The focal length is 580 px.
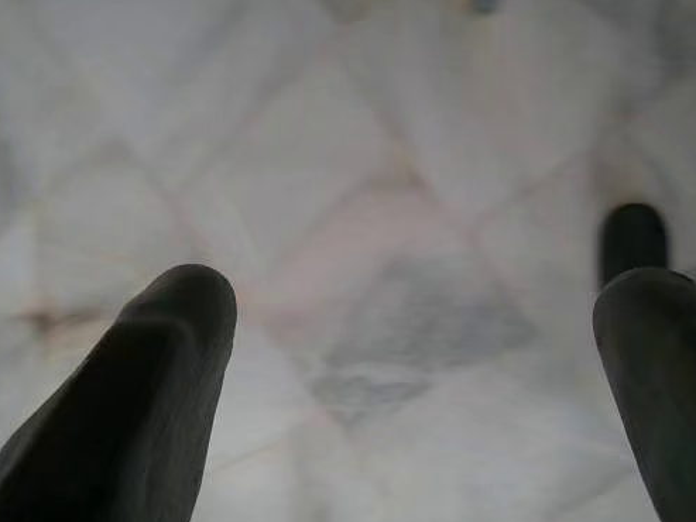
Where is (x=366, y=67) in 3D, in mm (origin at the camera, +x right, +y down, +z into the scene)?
(20, -206, 614)

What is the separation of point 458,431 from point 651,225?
290 millimetres

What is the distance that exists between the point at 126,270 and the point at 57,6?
393 millimetres

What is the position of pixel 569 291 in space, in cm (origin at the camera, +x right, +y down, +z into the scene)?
(22.8, 3.1, 58.3)

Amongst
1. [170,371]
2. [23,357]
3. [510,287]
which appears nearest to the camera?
[170,371]

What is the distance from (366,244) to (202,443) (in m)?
0.534

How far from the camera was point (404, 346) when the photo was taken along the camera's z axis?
611mm

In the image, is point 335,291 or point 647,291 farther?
point 335,291

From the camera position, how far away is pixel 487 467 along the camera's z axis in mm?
598

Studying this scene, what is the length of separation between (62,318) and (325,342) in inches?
12.45

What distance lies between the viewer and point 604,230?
0.577 metres

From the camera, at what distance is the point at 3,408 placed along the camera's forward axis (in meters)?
0.703

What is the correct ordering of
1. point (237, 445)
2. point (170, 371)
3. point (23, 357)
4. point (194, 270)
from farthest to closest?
1. point (23, 357)
2. point (237, 445)
3. point (194, 270)
4. point (170, 371)

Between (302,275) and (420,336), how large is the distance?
0.465 feet

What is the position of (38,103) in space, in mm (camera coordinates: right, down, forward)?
(-398, -203, 761)

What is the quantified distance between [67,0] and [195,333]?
0.859 m

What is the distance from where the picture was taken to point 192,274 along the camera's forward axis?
0.317 ft

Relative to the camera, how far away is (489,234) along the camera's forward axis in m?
0.595

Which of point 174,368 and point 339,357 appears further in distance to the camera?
point 339,357

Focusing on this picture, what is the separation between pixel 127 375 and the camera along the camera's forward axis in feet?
0.224

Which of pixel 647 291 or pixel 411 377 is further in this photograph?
pixel 411 377

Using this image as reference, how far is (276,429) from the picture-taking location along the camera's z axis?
25.00 inches

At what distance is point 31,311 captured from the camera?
0.703m
